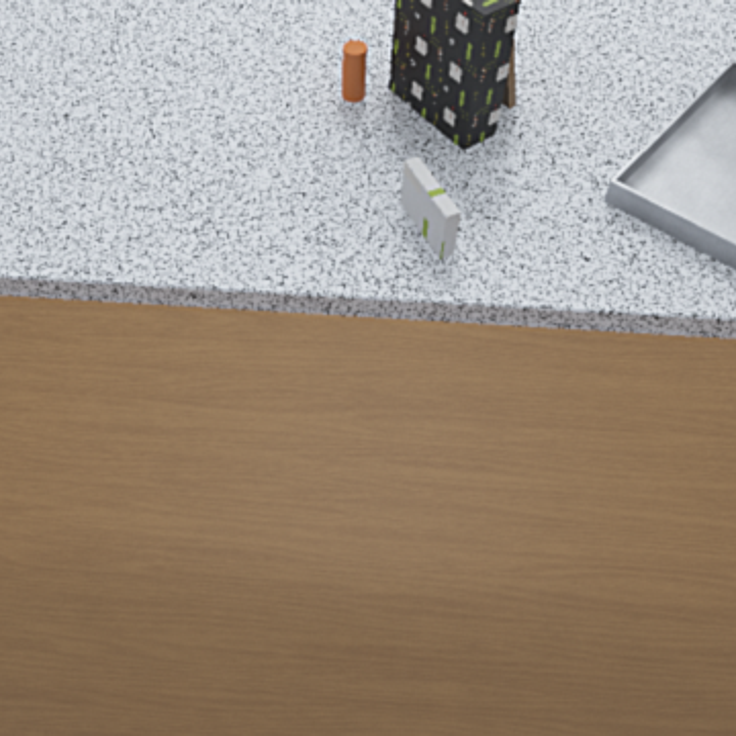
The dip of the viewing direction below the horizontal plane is 53 deg.
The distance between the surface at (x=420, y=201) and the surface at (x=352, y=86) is 20.9 centimetres.
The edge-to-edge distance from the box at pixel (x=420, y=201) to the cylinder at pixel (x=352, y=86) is 16.8 centimetres.
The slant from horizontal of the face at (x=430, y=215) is 89 deg.
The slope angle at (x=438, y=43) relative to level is 90 deg.
